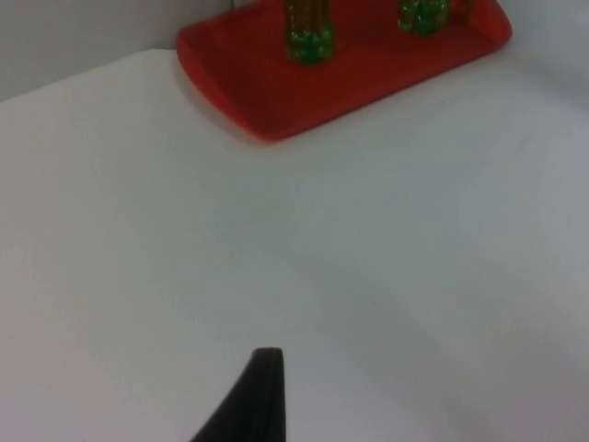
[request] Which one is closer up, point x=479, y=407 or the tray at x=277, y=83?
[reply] point x=479, y=407
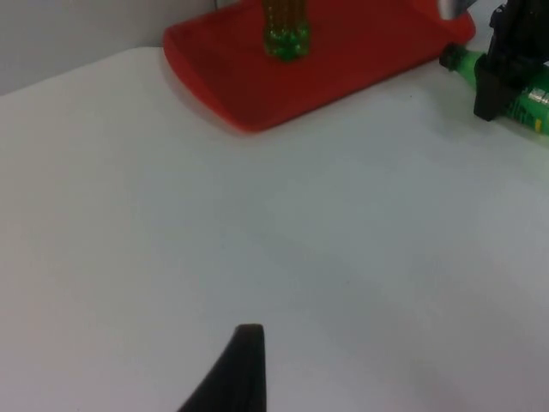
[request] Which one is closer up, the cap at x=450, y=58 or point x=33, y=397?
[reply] point x=33, y=397
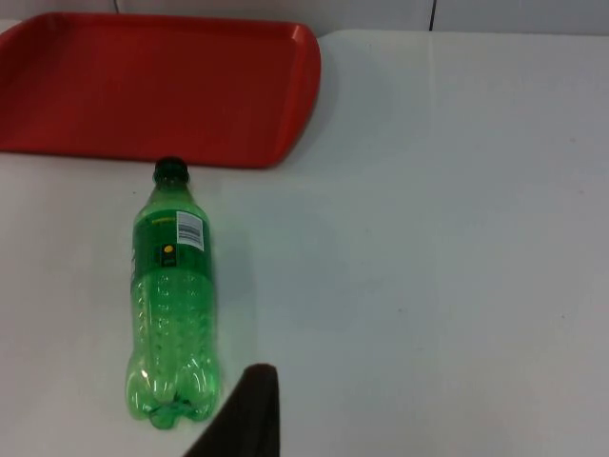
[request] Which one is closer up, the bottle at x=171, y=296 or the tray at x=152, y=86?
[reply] the bottle
